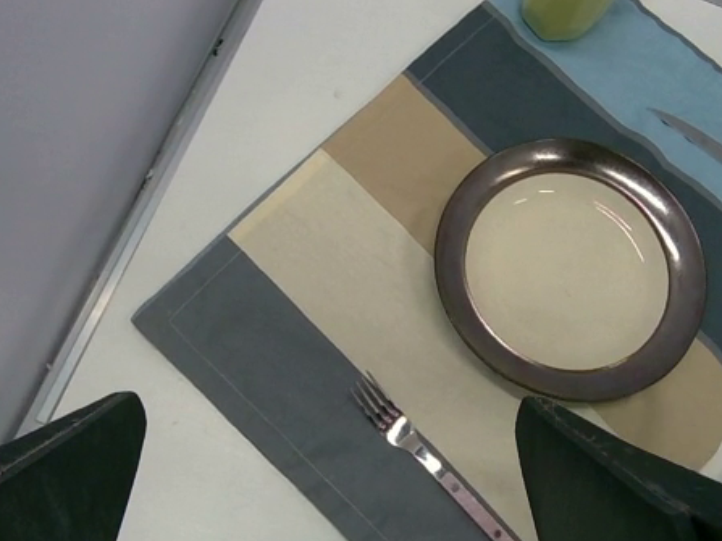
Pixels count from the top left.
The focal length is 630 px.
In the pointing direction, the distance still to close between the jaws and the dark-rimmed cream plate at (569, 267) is 291 millimeters.
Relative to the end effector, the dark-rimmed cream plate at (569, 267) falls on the right.
